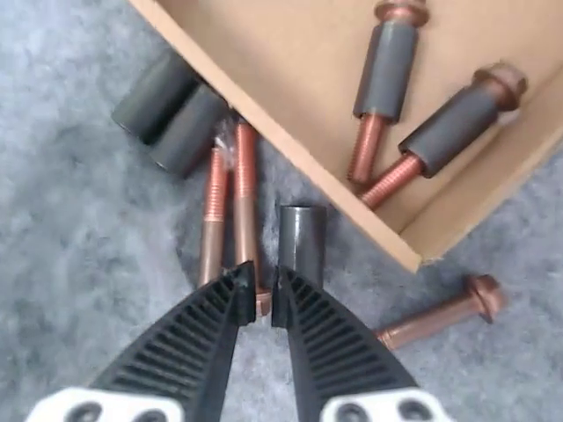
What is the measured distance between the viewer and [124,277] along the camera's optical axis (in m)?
0.161

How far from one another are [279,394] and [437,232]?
0.292 ft

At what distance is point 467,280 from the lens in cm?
15.8

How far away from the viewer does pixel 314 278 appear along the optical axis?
15.0 centimetres

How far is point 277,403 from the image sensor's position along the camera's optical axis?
15.8 centimetres

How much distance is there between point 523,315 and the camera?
0.525 feet

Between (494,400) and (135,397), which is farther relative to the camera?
(494,400)

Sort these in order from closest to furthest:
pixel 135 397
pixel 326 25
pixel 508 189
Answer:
1. pixel 135 397
2. pixel 508 189
3. pixel 326 25

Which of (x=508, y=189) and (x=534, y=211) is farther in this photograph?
(x=534, y=211)

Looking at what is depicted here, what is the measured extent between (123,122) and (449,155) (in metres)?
0.124

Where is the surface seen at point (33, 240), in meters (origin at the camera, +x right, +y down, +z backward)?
(-0.105, 0.012, -0.162)

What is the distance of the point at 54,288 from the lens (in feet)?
0.529

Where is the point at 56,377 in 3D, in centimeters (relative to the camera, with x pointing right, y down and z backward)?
(-9.4, 6.7, -15.9)

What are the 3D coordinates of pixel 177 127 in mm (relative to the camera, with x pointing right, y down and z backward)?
(-43, -32, -151)

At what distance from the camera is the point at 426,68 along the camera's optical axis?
16.5 cm

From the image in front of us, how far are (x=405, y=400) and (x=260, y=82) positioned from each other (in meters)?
0.131

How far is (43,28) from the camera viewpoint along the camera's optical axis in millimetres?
167

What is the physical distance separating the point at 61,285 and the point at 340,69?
14.4cm

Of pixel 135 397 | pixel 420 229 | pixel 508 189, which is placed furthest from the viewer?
pixel 420 229

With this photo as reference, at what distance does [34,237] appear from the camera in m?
0.162

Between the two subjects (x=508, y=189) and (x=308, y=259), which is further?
(x=308, y=259)

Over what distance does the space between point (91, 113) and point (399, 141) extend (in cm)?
12.8

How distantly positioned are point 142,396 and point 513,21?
0.621 ft
